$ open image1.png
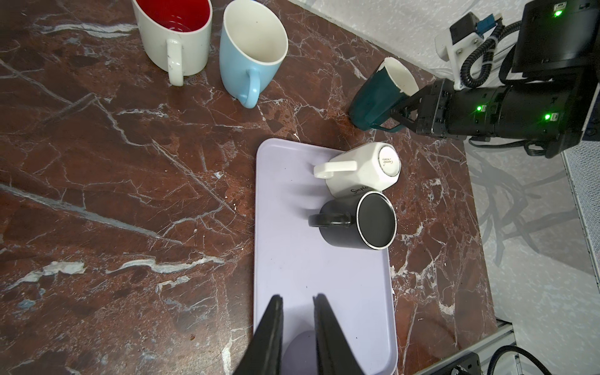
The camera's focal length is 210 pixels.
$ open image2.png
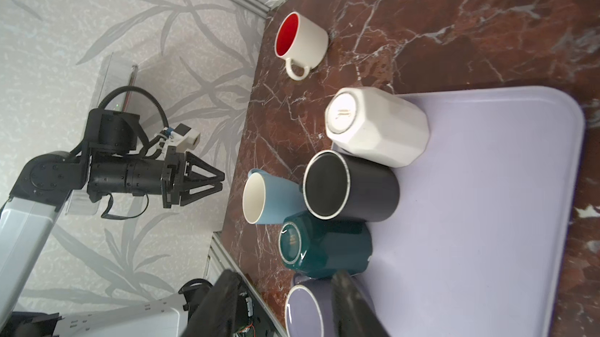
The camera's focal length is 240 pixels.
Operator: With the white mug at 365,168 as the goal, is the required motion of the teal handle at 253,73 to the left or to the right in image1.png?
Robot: right
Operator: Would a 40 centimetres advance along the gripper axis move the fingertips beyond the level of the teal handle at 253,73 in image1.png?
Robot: yes
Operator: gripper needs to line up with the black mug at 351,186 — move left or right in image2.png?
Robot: right
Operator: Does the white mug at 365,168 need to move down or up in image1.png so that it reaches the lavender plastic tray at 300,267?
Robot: down
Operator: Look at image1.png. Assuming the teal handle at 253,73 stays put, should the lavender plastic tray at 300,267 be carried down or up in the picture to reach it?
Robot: up
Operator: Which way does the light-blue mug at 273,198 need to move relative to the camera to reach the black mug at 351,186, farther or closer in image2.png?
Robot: closer
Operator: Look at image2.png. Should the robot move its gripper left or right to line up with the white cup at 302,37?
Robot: right
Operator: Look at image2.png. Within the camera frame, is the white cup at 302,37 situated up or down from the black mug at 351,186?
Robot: up
